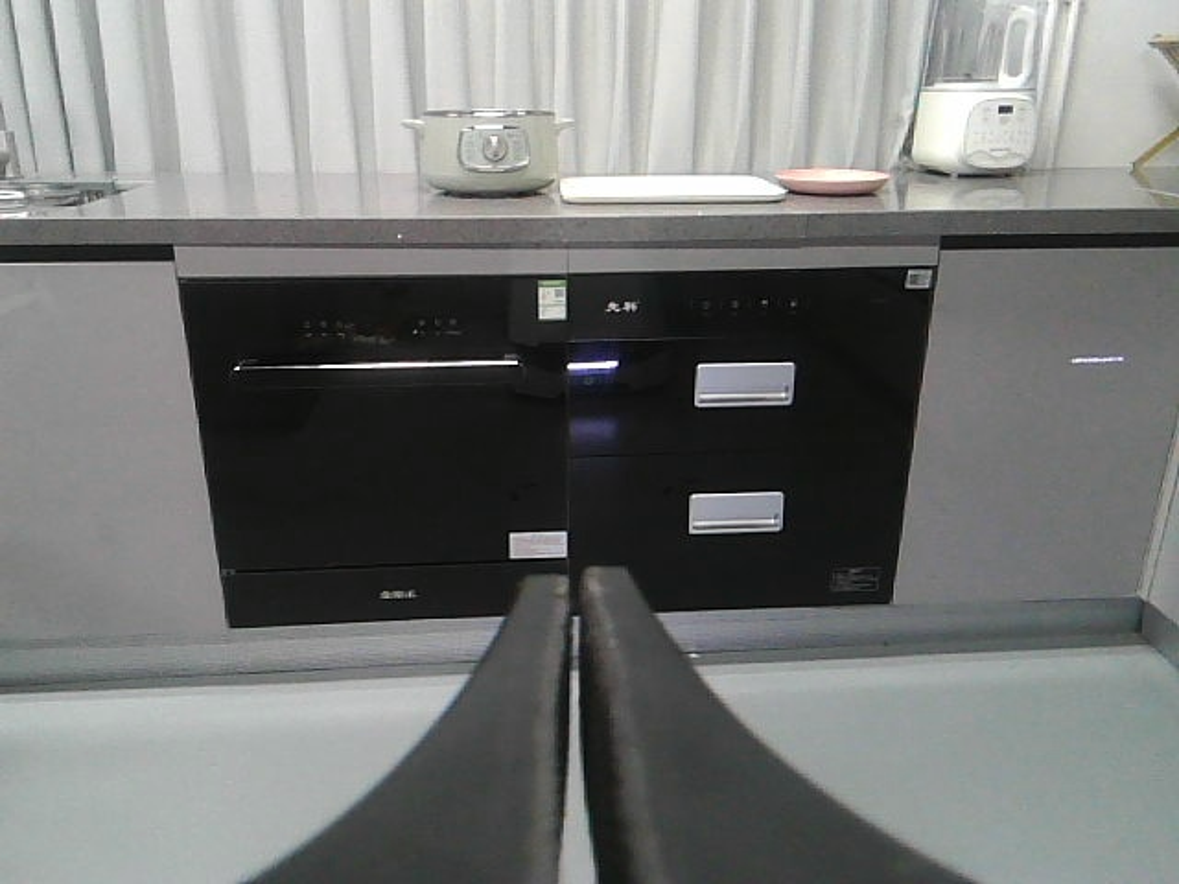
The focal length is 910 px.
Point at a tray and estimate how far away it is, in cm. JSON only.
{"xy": [673, 190], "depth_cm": 158.9}
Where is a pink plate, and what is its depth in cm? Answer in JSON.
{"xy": [833, 181], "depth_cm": 157.4}
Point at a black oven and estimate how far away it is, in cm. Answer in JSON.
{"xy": [389, 444], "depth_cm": 150.1}
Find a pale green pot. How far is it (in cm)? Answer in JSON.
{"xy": [489, 151], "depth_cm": 152.5}
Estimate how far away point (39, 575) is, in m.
1.54
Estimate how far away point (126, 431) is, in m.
1.46
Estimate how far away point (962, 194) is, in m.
1.61
